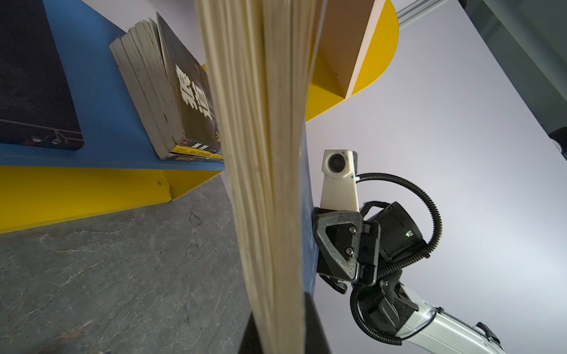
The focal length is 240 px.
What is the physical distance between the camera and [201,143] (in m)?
0.302

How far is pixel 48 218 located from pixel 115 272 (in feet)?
0.338

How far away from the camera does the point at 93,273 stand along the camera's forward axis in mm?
297

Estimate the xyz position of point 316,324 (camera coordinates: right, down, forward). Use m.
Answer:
(0.010, 0.043, 0.076)

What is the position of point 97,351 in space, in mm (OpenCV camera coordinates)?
(-206, 180, 265)

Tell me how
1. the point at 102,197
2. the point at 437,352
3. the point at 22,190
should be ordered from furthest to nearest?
the point at 437,352 → the point at 102,197 → the point at 22,190

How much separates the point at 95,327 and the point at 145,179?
23.0 centimetres

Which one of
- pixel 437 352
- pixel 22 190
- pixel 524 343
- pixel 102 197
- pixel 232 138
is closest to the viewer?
pixel 232 138

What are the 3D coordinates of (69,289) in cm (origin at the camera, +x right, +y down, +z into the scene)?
(-23.9, 11.7, 26.6)

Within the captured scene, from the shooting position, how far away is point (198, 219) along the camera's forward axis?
570 millimetres

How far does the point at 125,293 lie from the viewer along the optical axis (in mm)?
322

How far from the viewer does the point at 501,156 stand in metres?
0.728

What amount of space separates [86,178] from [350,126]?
0.702 meters

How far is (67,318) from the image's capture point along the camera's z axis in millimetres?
253

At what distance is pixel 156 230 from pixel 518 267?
3.090ft

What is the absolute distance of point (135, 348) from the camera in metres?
0.303

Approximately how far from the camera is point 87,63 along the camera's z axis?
0.236 meters

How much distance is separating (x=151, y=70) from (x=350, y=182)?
10.23 inches

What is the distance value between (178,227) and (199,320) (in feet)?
0.543

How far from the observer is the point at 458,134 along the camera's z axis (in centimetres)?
75.0

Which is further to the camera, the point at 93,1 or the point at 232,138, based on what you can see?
the point at 93,1

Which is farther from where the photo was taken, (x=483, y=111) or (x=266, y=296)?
(x=483, y=111)

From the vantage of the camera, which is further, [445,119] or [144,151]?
[445,119]
